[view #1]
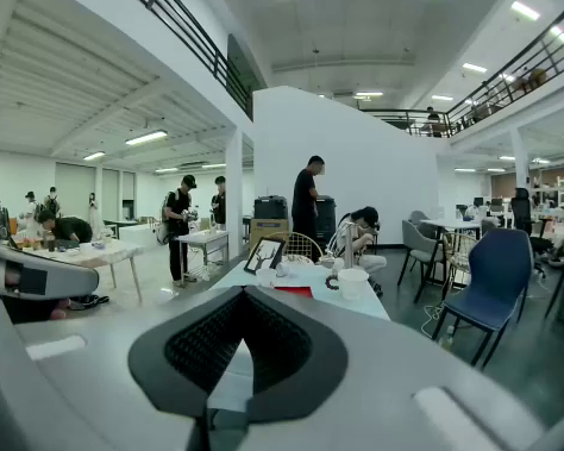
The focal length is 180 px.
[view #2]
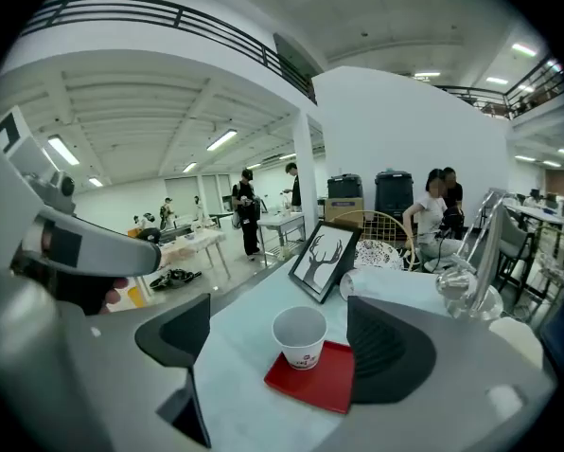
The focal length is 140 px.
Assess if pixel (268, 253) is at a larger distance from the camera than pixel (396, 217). Yes.
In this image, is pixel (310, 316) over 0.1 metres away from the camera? Yes.
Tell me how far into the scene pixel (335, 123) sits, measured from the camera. 2.45 metres.
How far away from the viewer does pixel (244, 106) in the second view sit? 2.12 metres.
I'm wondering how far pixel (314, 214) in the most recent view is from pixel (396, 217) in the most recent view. 1.32 metres.
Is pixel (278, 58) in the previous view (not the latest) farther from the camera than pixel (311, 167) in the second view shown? Yes.
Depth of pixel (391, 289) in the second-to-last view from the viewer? 2.05 metres.
